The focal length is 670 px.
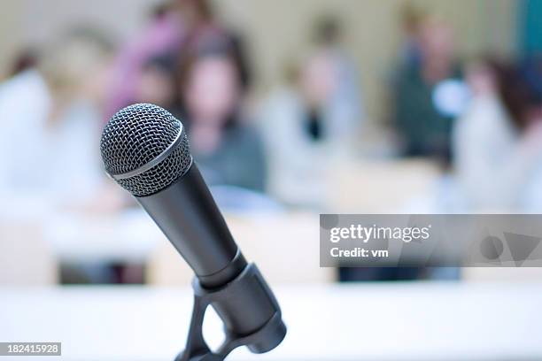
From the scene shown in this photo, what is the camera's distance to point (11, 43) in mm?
2398

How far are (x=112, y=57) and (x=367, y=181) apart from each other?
3.04ft

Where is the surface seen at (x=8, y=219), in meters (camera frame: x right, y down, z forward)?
(-0.49, 0.07, 1.26)

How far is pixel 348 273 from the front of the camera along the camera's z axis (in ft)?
2.87

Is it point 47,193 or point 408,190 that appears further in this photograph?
point 408,190

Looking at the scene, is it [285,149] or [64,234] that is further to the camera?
[285,149]

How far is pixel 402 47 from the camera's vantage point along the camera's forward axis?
4367 mm

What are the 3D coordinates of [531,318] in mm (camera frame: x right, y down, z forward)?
(232, 122, 598)

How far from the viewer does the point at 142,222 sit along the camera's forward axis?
185 centimetres

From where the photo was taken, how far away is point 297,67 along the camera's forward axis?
13.1 feet

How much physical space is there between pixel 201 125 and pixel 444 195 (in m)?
0.66

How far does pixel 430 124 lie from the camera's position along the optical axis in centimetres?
345

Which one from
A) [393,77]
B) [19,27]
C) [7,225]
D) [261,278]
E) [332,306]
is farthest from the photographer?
[393,77]

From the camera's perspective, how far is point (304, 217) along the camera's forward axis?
1.39 m

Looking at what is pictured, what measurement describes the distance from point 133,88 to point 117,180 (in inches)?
57.1

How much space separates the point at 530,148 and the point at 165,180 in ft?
3.39

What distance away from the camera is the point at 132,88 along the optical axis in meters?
1.75

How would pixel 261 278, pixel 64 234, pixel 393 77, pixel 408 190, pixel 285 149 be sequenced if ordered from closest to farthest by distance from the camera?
pixel 261 278
pixel 64 234
pixel 408 190
pixel 285 149
pixel 393 77

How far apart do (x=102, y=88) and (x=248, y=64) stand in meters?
0.44

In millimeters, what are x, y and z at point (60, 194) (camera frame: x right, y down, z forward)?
(-570, 37, 1824)

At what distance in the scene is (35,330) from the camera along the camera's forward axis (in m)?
0.50

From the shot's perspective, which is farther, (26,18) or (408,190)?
(26,18)

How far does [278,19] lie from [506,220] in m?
3.93
